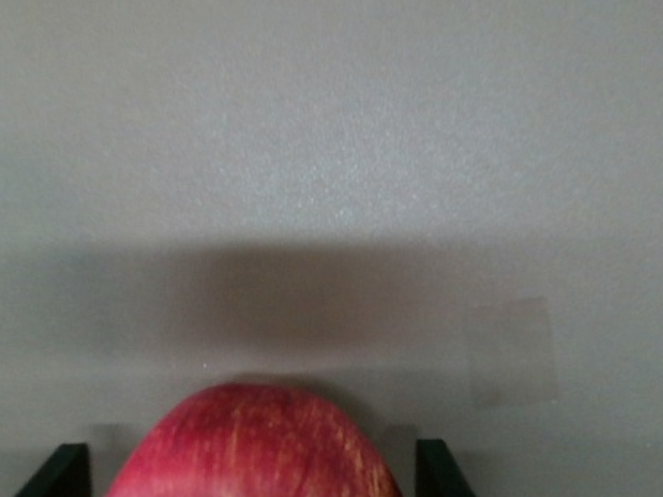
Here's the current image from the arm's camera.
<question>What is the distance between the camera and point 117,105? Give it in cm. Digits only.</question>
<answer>15.3</answer>
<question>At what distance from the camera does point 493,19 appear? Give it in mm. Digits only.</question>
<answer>154</answer>
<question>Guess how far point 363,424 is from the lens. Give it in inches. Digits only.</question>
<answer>6.2</answer>
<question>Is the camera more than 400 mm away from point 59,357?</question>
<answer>No.</answer>
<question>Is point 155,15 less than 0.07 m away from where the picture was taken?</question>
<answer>No.</answer>
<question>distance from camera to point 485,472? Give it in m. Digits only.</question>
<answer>0.158</answer>
